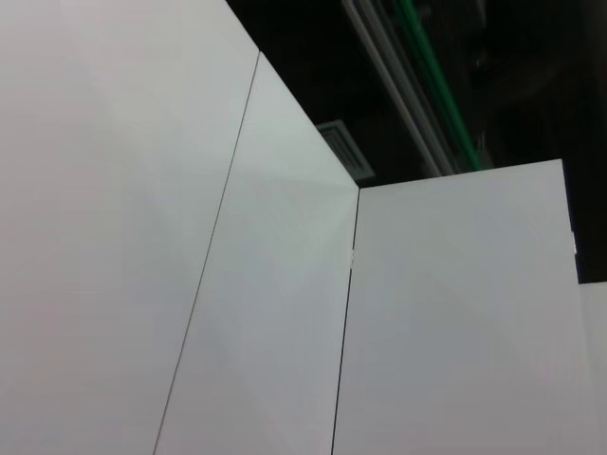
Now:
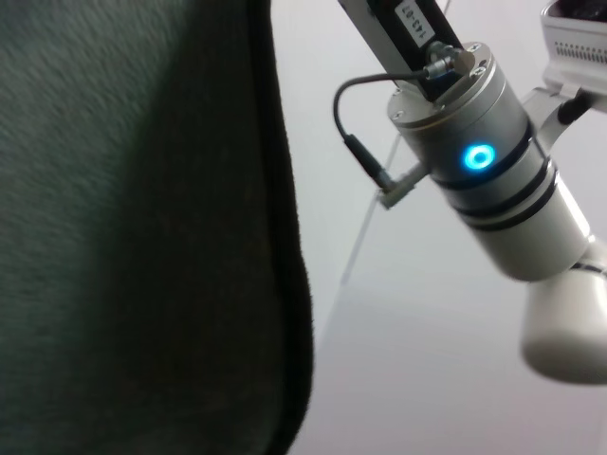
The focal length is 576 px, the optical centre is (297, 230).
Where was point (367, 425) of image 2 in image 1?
out of view
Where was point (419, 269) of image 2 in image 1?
out of view
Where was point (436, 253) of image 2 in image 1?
out of view
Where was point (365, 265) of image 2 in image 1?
out of view
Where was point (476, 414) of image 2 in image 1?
out of view
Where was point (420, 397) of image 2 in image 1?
out of view
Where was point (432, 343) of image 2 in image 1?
out of view
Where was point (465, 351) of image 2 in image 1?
out of view
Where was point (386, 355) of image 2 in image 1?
out of view
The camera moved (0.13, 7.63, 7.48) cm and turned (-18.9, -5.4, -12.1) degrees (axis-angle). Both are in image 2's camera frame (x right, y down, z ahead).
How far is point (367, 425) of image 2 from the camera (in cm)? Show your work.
Same point in image 1: out of view, so can't triangulate
Estimated depth: about 84.8 cm
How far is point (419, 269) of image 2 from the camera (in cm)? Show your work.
Same point in image 1: out of view, so can't triangulate
Estimated depth: about 90.6 cm
